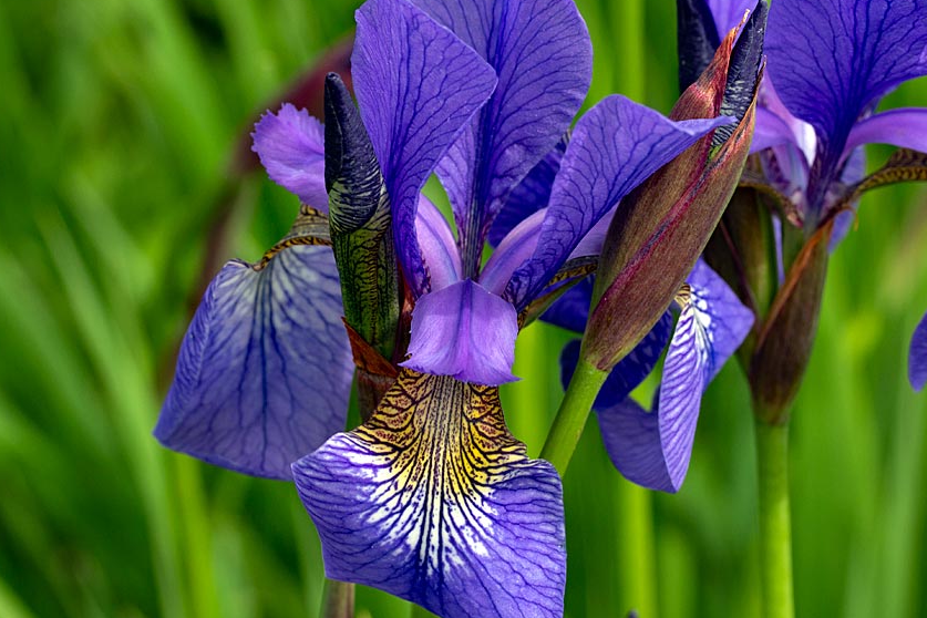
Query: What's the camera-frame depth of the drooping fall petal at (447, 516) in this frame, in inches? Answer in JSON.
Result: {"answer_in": 8.0}
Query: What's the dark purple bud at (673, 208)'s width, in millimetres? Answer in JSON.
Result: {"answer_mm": 9}
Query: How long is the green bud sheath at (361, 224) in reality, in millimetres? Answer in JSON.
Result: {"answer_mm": 30}
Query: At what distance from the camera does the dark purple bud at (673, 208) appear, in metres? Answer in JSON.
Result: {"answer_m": 0.210}
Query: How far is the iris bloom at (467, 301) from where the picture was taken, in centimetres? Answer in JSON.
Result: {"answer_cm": 21.5}
